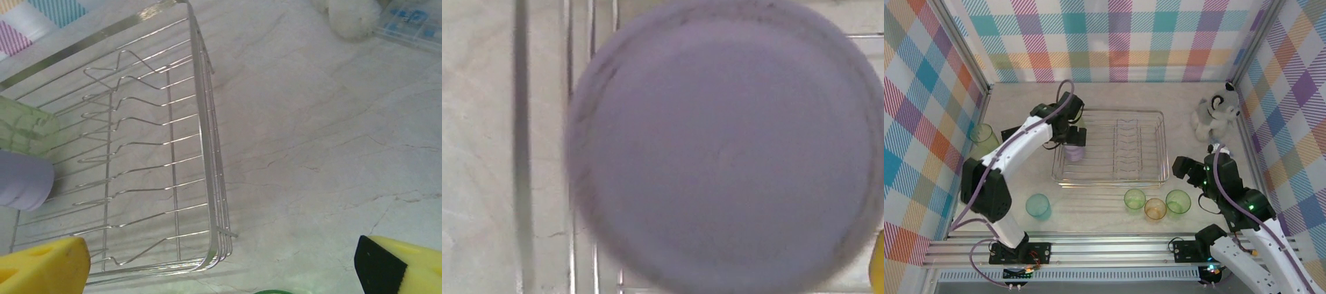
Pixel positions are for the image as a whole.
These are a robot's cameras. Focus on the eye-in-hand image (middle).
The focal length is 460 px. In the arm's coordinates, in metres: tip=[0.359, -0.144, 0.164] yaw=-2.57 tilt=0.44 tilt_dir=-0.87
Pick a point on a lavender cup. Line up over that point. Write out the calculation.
Lavender cup: pixel (731, 145)
Where the gripper would land: (640, 256)
Offset right in the picture: about 0.017 m
Offset up in the picture: about 0.025 m
Picture right, in the arm's axes = (cos(yaw), sin(yaw)) = (cos(-2.57), sin(-2.57)) = (-0.841, -0.541)
Picture up, in the arm's axes = (-sin(yaw), cos(yaw)) = (0.541, -0.841)
Move = offset right * picture right + offset up * picture up = 0.017 * (-0.841, -0.541) + 0.025 * (0.541, -0.841) = (-0.001, -0.030) m
Goal = tip + move = (0.359, -0.144) + (-0.001, -0.030) = (0.358, -0.174) m
Distance to move = sqrt((-0.001)^2 + (-0.030)^2) = 0.030 m
Lined up already (within 0.02 m)? 0.030 >= 0.02, so no
